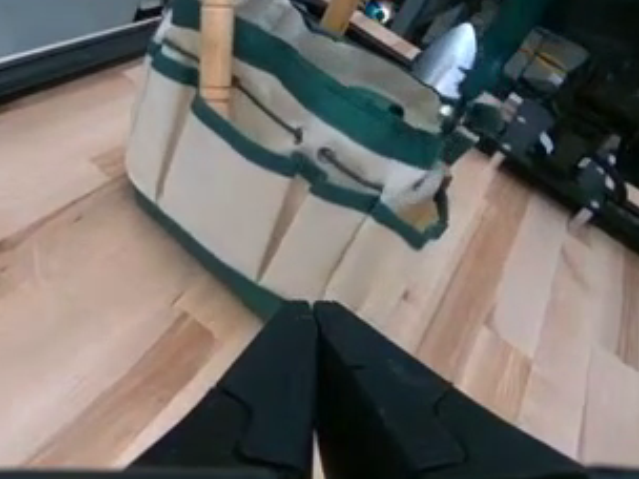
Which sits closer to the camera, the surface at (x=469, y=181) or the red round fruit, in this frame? I can't find the red round fruit in this picture.
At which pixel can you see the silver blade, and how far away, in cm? (x=448, y=55), 48 cm
